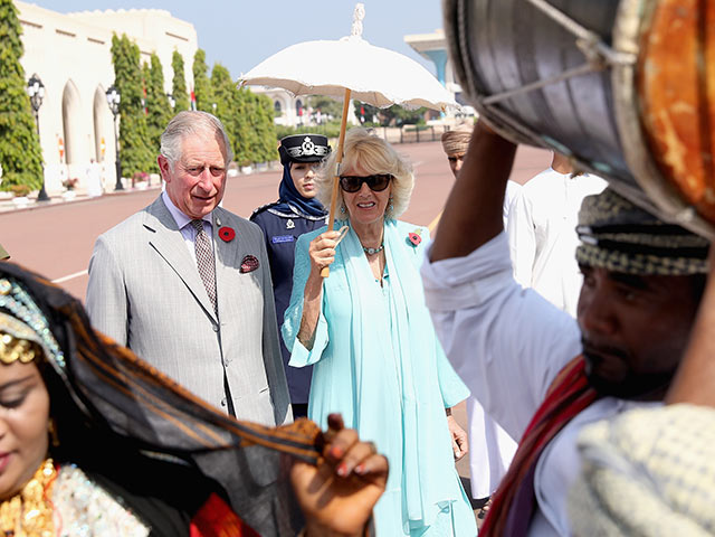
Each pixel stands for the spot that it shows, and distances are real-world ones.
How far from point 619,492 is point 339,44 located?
358cm

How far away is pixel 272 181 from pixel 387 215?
101 ft

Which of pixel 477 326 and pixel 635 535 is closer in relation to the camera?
pixel 635 535

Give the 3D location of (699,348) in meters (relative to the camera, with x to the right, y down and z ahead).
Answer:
(0.44, 0.10, 1.02)

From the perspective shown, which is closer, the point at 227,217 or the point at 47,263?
the point at 227,217

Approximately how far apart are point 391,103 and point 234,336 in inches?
69.8

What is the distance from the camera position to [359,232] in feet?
13.2

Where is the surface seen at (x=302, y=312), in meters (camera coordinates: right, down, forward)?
(-0.26, 0.21, 3.74)

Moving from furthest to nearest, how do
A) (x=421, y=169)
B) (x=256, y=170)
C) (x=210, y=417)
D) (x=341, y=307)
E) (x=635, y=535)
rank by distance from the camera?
(x=256, y=170) → (x=421, y=169) → (x=341, y=307) → (x=210, y=417) → (x=635, y=535)

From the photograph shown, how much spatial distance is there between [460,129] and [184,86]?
42044 millimetres

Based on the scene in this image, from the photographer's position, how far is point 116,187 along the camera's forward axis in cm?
3488

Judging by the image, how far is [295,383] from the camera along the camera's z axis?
4.56m

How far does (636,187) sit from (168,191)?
2.85 m

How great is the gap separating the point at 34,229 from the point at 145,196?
11.7 metres

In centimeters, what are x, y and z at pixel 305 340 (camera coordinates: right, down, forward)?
(-24, 34, 370)

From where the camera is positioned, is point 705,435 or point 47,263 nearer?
point 705,435

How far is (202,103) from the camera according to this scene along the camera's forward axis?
151 feet

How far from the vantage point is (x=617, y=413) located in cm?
137

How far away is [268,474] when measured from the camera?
168cm

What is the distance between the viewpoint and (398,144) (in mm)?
70188

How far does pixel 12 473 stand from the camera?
1621 mm

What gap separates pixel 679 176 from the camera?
0.86 m

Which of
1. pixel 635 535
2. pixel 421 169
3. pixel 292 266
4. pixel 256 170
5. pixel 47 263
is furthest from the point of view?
pixel 256 170
